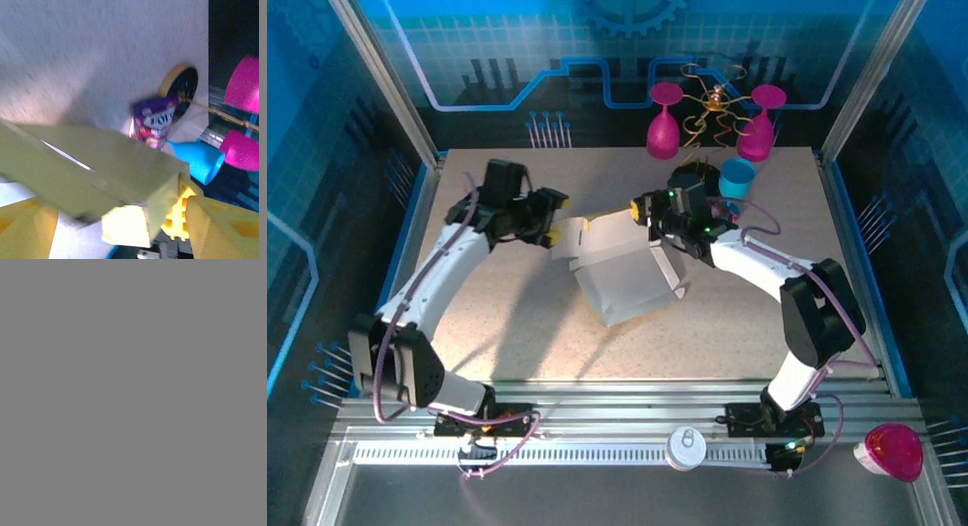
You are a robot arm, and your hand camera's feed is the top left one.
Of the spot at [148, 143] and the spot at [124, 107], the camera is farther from the spot at [148, 143].
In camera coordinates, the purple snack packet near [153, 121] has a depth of 44.4 cm.
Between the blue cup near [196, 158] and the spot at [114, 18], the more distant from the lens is the blue cup near [196, 158].
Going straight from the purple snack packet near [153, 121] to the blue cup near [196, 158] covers 13.2 cm.
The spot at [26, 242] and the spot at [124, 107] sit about 35.5 cm from each other.
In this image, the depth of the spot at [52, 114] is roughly 29.6 cm.
